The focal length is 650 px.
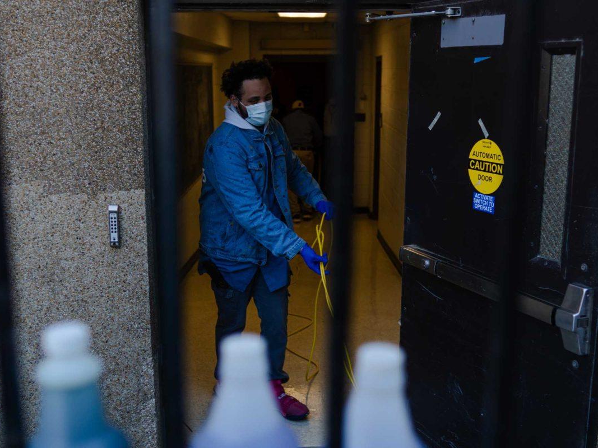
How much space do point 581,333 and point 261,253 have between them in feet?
5.34

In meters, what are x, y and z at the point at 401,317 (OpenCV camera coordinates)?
(0.47, 0.44, 3.04)

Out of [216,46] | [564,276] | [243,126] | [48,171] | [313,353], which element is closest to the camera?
[564,276]

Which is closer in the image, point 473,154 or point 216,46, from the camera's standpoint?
point 473,154

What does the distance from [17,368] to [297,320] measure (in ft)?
13.3

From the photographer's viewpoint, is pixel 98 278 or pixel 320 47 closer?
pixel 98 278

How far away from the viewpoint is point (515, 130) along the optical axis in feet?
3.22

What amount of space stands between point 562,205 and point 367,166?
25.8 ft

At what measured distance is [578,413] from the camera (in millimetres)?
2148

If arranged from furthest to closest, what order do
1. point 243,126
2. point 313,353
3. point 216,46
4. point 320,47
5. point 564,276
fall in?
point 320,47 → point 216,46 → point 313,353 → point 243,126 → point 564,276

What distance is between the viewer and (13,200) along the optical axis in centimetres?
258

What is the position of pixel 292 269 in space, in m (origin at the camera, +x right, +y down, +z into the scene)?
(-0.07, 0.47, 6.77)

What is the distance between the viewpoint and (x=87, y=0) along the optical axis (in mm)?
2447

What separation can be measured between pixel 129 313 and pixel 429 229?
4.25 feet

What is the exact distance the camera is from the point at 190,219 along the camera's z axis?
665cm

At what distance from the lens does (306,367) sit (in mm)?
4165

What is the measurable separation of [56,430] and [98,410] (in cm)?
9

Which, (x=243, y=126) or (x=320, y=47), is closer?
(x=243, y=126)

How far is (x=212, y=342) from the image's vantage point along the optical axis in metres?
4.56

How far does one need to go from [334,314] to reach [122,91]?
1.84 meters

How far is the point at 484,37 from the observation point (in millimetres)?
2306

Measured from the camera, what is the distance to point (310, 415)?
11.7ft

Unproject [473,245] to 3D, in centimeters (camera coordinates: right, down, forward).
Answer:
(66, 8, 247)
